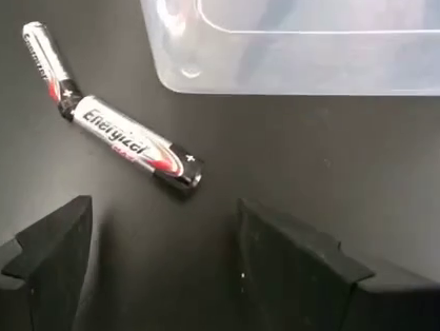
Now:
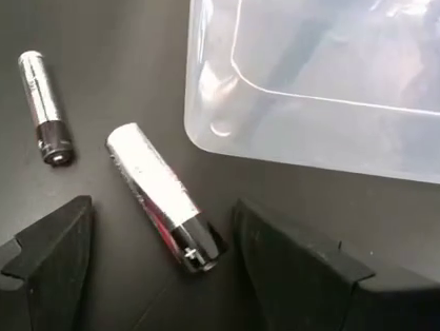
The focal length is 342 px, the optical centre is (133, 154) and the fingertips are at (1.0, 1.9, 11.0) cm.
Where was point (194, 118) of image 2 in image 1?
[164, 66]
